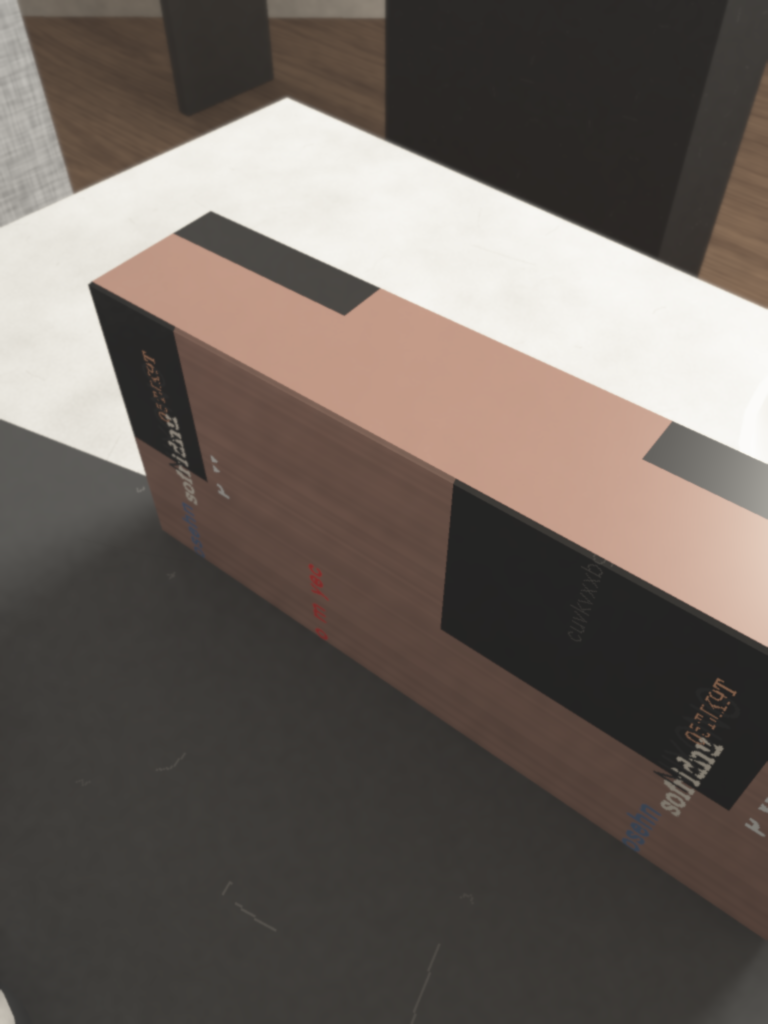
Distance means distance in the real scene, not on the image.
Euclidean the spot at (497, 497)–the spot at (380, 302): 6.0 cm
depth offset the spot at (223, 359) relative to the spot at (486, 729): -2.9 cm
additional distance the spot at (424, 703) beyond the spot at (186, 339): 3.7 cm
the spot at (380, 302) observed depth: 18.8 cm
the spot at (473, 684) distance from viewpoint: 19.6 cm
